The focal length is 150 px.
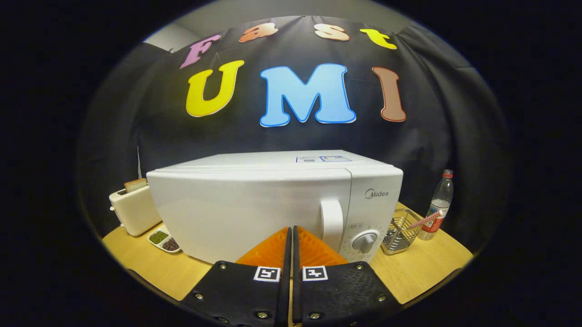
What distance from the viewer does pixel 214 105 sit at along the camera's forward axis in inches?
19.15

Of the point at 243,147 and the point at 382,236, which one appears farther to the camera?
the point at 243,147

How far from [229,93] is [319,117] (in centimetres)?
37.1

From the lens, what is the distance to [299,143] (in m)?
0.51

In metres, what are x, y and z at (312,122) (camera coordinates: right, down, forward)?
(0.059, -0.183, 0.486)

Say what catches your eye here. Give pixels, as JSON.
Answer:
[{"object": "light wooden tabletop", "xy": [422, 263]}, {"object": "small silver wire basket", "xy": [401, 235]}, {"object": "red-and-white striped stick", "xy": [426, 220]}, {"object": "small white two-section dish", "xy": [164, 240]}, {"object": "cream-coloured pop-up toaster", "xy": [134, 210]}, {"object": "round grey-white control knob", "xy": [364, 241]}]

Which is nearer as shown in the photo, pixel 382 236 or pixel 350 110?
pixel 382 236

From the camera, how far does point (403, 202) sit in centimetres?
54.9

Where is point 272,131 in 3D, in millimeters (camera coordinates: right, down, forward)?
(-81, -152, 500)

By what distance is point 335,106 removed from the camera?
46.8 centimetres

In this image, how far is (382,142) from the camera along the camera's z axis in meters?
0.50

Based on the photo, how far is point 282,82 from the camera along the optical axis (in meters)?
0.46

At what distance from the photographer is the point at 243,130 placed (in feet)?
1.66

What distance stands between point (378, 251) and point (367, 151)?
39.7 centimetres

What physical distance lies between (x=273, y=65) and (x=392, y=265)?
2.696ft

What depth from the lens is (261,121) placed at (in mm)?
492

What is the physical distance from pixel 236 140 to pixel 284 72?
0.35 metres
